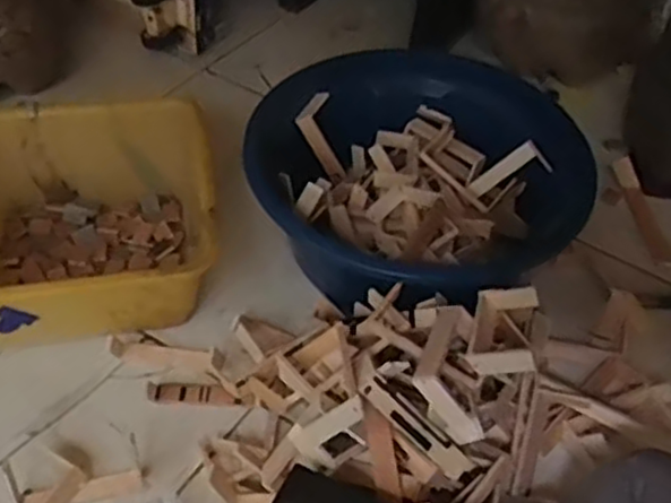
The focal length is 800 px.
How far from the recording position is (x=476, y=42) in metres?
1.130

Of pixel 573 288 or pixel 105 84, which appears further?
pixel 105 84

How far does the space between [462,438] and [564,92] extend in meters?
0.680

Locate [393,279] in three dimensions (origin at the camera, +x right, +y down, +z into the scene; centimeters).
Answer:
(5.2, 2.5, 71.3)

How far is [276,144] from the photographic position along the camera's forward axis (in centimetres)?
86.5

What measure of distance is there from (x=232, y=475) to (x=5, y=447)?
21.0 cm

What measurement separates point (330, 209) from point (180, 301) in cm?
18.2

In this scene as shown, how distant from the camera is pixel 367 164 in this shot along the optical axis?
918 mm

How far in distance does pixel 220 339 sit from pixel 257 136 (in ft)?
0.709

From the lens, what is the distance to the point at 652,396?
759 mm

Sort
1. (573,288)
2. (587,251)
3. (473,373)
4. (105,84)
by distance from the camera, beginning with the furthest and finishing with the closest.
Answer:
(105,84) > (587,251) > (573,288) > (473,373)

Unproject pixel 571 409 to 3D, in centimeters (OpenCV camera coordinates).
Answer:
(22.4, 15.0, 75.1)

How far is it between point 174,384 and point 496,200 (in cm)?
42.4

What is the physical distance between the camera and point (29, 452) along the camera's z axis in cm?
69.8

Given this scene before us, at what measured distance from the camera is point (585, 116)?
44.81 inches

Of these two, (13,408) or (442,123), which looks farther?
(442,123)

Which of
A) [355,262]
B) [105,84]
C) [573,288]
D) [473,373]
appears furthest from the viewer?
[105,84]

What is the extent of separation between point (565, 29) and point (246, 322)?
0.615 m

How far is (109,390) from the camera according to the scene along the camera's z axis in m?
0.771

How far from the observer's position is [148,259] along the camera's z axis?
0.866m

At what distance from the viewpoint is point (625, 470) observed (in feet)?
2.006

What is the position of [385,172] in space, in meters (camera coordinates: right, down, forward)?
(0.055, -0.087, 0.875)

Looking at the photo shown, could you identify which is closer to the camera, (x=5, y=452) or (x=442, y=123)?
(x=5, y=452)
